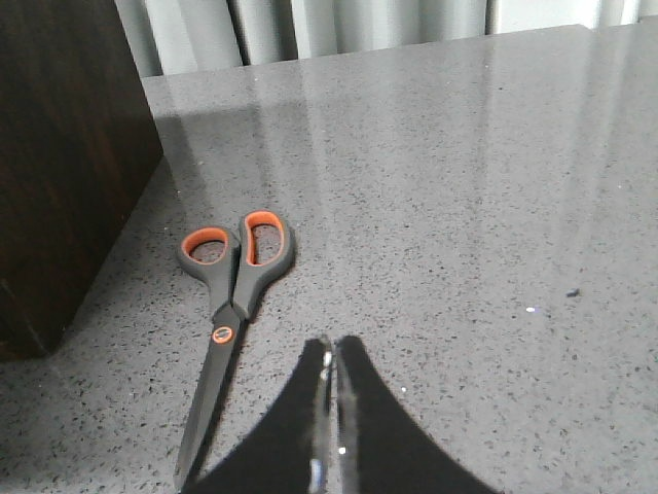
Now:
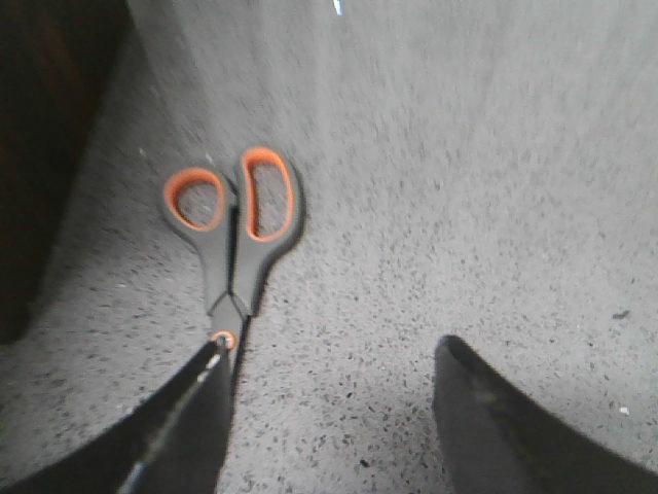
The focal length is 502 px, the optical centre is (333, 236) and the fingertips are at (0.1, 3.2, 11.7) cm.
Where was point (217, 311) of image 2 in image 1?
[219, 317]
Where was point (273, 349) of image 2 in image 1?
[268, 343]
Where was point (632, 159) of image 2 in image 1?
[570, 193]
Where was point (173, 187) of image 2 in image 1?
[187, 241]
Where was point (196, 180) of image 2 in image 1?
[207, 237]
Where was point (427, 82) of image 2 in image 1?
[394, 166]
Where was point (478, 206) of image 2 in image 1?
[441, 235]
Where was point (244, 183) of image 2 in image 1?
[245, 232]
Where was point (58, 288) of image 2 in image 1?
[87, 319]
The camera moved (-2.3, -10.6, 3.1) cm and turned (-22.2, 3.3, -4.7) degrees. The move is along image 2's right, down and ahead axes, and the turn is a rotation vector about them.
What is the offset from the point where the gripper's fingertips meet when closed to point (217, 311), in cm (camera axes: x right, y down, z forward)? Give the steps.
In image 1: (219, 317)
Lens distortion: small
With the camera's turn undone = (219, 317) rotated by (22.2, -3.3, 4.7) degrees = (187, 108)
Disparity in y = 108 - 311 = -203 px
Pixels from centre = 108 - 236 = -128 px
Depth = (focal length * move down - pixels from centre * move ahead) / disparity = (502 * (-10.6) - (-128) * 3.1) / (-203) = (-5321.2 - (-396.8)) / (-203) = -4924.4 / (-203) = 24.3 cm
Right of the camera = (x - centre x) * depth / focal length = (217 - 333) * 24.3 / 502 = -5.6 cm
Down from the camera = (y - centre y) * depth / focal length = (311 - 236) * 24.3 / 502 = 3.6 cm
Offset = (right, down, depth) - fingertips = (-5.6, 3.6, 24.3) - (0.1, 3.2, 11.7) = (-5.7, 0.4, 12.6) cm
Between the fingers? no
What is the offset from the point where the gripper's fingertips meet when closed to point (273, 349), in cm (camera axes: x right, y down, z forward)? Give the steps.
In image 1: (268, 343)
Lens distortion: small
With the camera's turn undone = (268, 343) rotated by (22.2, -3.3, 4.7) degrees = (238, 139)
Disparity in y = 139 - 349 = -210 px
Pixels from centre = 139 - 236 = -97 px
Depth = (focal length * move down - pixels from centre * move ahead) / disparity = (502 * (-10.6) - (-97) * 3.1) / (-210) = (-5321.2 - (-300.7)) / (-210) = -5020.5 / (-210) = 23.9 cm
Right of the camera = (x - centre x) * depth / focal length = (273 - 333) * 23.9 / 502 = -2.9 cm
Down from the camera = (y - centre y) * depth / focal length = (349 - 236) * 23.9 / 502 = 5.4 cm
Offset = (right, down, depth) - fingertips = (-2.9, 5.4, 23.9) - (0.1, 3.2, 11.7) = (-3.0, 2.2, 12.2) cm
Between the fingers? no
